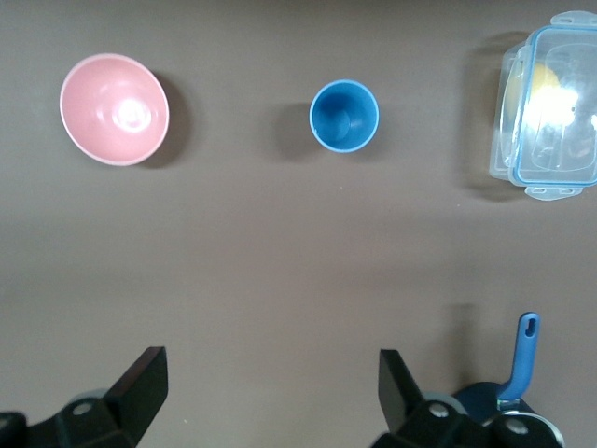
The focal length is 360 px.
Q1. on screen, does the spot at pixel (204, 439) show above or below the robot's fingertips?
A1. Below.

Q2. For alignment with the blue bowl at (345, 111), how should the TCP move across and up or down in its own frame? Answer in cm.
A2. 7.9 centimeters to the right, 18.2 centimeters up.

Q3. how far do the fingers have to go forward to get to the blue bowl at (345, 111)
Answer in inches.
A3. Approx. 15.0 inches.

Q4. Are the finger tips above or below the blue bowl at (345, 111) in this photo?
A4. Below.

